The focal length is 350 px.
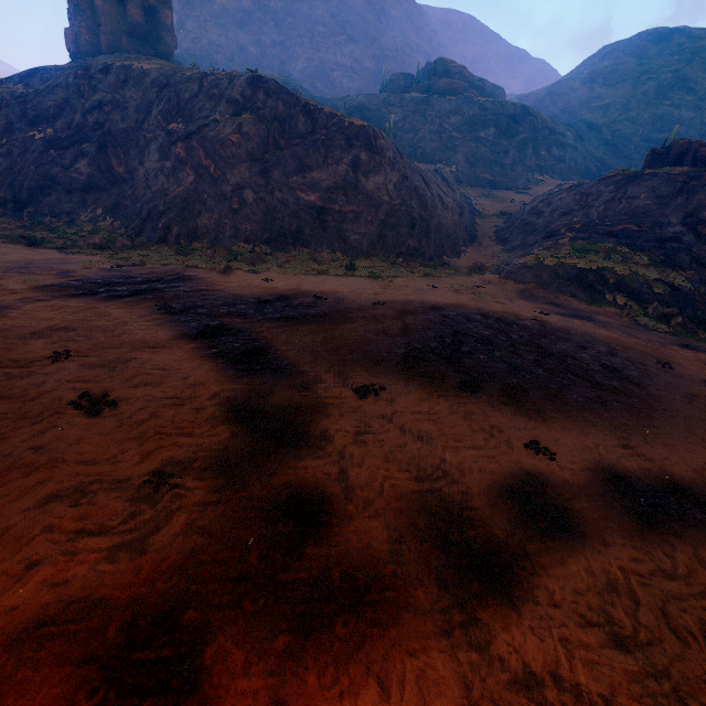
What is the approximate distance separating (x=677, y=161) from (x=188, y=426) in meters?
36.7

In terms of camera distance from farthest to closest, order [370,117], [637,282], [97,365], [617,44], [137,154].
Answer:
[617,44] > [370,117] > [137,154] > [637,282] > [97,365]

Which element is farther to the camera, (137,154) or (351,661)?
(137,154)

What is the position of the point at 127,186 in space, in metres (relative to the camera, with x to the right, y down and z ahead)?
(-17.26, -12.71, 27.02)

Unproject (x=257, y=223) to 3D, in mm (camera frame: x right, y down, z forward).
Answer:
(-6433, -8738, 23797)

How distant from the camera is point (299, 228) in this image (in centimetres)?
2439

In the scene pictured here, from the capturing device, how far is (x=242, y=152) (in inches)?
1022

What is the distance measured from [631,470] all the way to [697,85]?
8215 centimetres

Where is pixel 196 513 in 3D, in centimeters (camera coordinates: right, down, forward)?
(-206, 212, 466)

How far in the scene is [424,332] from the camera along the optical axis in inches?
483

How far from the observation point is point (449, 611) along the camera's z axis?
151 inches

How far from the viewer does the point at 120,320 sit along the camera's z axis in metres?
10.7

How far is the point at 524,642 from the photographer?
356cm

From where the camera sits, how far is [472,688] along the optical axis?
323cm

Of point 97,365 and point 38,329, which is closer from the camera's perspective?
point 97,365

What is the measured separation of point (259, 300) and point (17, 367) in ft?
25.1

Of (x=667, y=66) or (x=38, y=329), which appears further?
(x=667, y=66)

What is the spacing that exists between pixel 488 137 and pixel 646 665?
2427 inches

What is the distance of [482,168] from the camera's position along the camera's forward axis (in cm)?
4978

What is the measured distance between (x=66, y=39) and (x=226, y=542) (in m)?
63.6

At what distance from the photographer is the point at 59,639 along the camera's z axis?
3291 mm

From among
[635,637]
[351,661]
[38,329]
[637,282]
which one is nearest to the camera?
[351,661]

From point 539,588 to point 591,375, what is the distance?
801 cm
